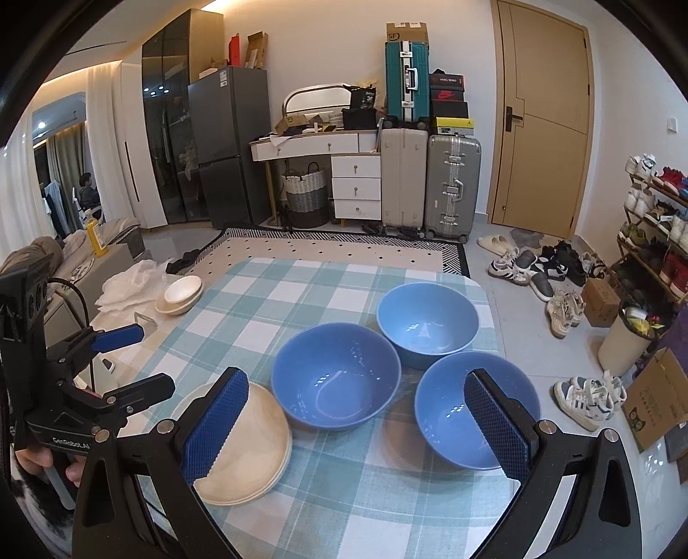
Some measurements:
Question: I'd like to know the distance between pixel 443,508 and pixel 189,414. Report lengths in mm. Number only.
Answer: 377

Question: Which one's nearer, pixel 443,508 or pixel 310,195?
Answer: pixel 443,508

Question: Need the closer of pixel 310,400 and pixel 189,414 to the camera.
Answer: pixel 189,414

Question: What depth does the camera see pixel 426,516 at in mm? Number only.
Answer: 267

Question: Need depth of pixel 537,277 from the camera. Report lengths in mm. Number only.
Answer: 1490

